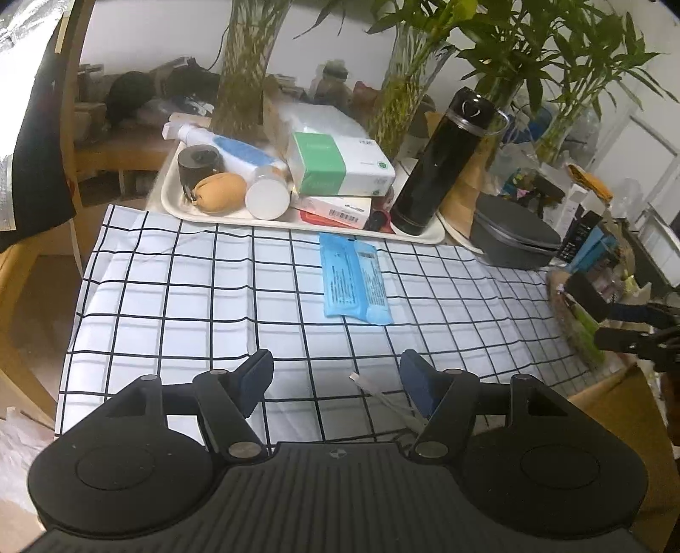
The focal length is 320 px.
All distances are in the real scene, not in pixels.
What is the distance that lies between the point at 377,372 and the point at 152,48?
1.036 m

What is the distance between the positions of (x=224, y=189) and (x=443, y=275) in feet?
1.055

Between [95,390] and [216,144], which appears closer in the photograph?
[95,390]

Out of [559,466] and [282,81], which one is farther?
[282,81]

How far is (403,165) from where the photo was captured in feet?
2.073

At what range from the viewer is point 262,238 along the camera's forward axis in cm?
37.1

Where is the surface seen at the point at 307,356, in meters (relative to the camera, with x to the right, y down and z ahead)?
(-0.028, 0.069, 0.290)

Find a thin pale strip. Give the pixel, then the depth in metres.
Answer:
(385,400), 0.283 metres

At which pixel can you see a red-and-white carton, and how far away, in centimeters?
(336, 209), 41.6 centimeters

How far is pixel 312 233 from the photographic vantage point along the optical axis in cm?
40.5

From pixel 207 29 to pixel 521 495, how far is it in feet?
3.549

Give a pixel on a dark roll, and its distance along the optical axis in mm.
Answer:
(200, 162), 360 mm

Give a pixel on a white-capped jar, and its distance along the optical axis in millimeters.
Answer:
(268,196), 354 millimeters

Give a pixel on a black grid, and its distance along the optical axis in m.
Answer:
[213,298], 0.295 m

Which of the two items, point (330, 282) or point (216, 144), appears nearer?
point (330, 282)

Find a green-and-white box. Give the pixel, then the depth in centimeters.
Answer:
(340, 168), 37.9 centimeters

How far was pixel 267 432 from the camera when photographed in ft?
0.751

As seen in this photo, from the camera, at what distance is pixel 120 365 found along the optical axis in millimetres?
217

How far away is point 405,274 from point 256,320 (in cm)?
21.3

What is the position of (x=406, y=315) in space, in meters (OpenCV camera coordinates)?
(0.082, 0.038, 0.368)

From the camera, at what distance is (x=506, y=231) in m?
0.452

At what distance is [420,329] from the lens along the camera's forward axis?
36.2 cm

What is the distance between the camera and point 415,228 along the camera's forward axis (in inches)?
18.68
